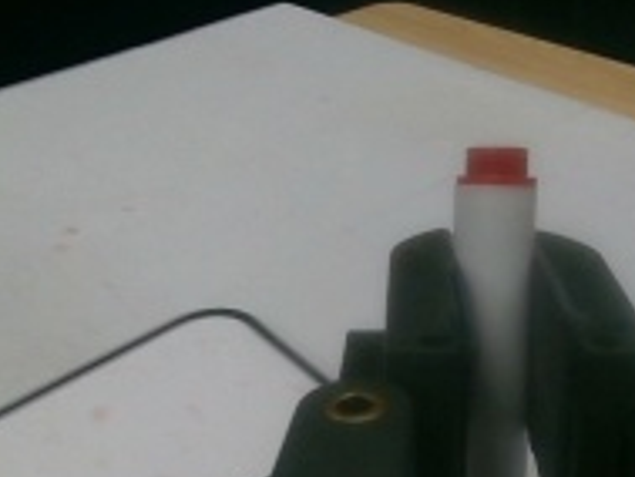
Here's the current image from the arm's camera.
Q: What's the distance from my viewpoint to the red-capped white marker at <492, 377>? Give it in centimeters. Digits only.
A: 9.1
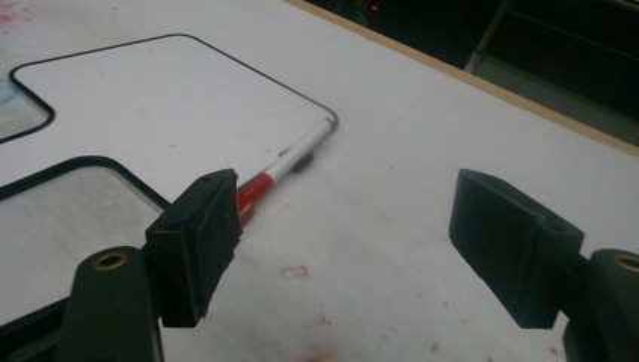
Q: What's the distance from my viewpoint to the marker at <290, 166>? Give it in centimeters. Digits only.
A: 22.2
